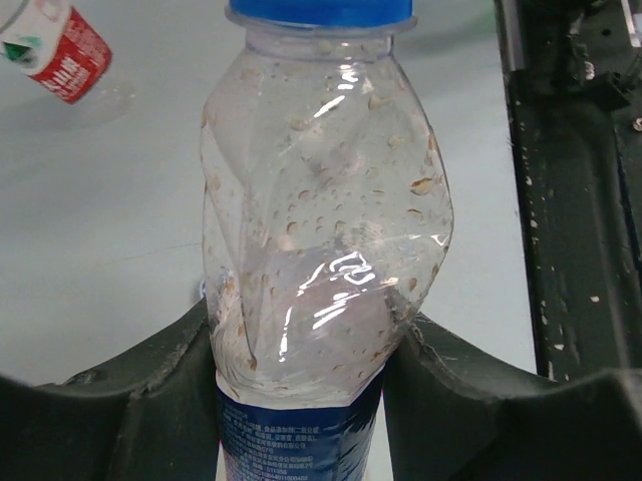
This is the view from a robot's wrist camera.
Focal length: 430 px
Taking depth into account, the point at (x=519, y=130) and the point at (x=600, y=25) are 10 cm apart.
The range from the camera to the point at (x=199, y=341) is 9 cm.
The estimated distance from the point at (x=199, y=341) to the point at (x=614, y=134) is 33 cm.
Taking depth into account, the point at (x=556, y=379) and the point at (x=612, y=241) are 10 cm apart.
